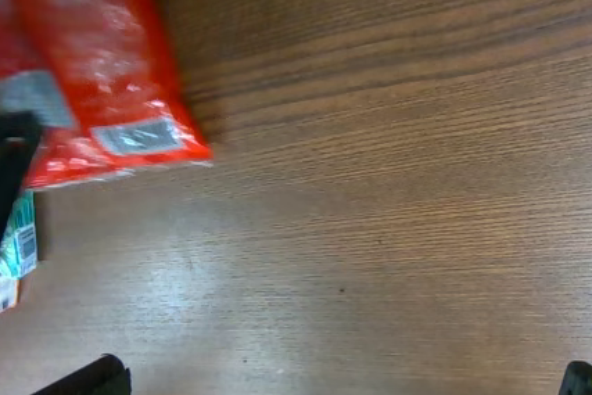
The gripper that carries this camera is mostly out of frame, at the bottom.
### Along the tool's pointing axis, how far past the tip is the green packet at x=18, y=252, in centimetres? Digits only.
22.2

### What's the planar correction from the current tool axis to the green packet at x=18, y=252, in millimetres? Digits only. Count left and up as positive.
247, -93

